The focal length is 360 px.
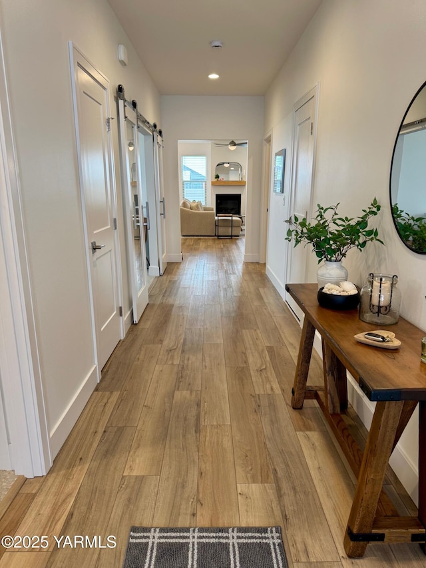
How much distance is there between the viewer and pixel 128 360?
2830mm

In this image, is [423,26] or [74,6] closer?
[423,26]

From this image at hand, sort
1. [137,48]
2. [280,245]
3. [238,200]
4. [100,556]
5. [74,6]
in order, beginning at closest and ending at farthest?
1. [100,556]
2. [74,6]
3. [137,48]
4. [280,245]
5. [238,200]

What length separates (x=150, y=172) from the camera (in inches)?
199

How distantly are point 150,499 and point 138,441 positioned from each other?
392mm

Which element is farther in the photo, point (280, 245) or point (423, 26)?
point (280, 245)

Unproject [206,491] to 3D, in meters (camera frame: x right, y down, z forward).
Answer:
(-0.03, 0.92, 1.61)

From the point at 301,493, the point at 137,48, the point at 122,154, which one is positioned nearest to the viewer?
the point at 301,493

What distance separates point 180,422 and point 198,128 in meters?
5.04

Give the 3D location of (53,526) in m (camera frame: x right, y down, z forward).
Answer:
(-0.63, 0.96, 1.44)

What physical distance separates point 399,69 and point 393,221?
27.0 inches

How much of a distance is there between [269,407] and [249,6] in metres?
2.97

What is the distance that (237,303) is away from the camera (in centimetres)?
420

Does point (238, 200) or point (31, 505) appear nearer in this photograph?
point (31, 505)

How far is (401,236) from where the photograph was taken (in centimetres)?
166

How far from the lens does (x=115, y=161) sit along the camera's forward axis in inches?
119

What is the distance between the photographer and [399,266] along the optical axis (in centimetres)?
169

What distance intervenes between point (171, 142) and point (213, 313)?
135 inches

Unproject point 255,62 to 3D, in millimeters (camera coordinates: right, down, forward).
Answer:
(481, -2513, 4125)

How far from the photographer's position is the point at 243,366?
2738 mm

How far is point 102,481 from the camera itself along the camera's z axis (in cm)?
166

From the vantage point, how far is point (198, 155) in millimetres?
11602

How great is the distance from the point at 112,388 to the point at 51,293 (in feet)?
3.09
